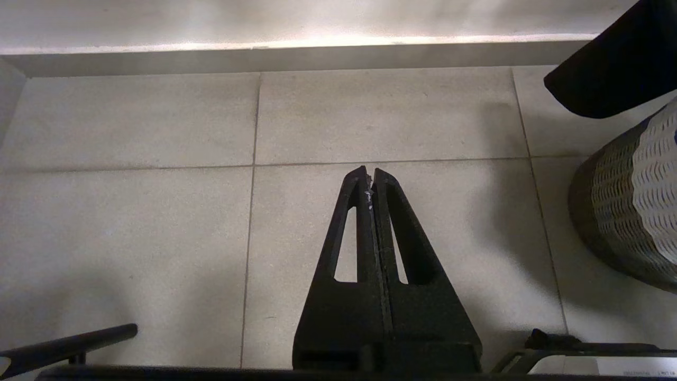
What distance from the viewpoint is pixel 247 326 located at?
661mm

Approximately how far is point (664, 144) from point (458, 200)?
0.341 meters

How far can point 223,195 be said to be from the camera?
74.0 centimetres

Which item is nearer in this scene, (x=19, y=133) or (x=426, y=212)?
(x=426, y=212)

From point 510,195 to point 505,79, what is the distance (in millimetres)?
284

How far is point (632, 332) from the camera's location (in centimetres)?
63.6

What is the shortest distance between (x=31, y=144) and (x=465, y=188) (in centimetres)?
97.9

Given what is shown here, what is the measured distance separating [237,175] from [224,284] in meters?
0.230

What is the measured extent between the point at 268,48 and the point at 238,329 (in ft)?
1.939

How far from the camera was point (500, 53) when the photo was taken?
2.543 feet

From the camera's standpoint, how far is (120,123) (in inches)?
31.40

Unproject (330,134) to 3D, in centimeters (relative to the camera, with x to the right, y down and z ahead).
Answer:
(-1.5, -13.4, 77.7)

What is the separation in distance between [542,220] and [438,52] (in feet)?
1.396

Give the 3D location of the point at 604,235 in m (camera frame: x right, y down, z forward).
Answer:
(0.456, 0.070, 0.580)

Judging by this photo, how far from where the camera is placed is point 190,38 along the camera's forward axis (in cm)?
74.6

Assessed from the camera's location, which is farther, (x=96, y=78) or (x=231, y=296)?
(x=96, y=78)

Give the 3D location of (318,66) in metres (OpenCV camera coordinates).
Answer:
(-0.043, -0.300, 0.814)

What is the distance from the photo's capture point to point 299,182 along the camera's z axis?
0.746 metres

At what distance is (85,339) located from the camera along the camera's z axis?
0.523m

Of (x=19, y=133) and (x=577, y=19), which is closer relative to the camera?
(x=577, y=19)

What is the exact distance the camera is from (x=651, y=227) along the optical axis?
45.9 centimetres
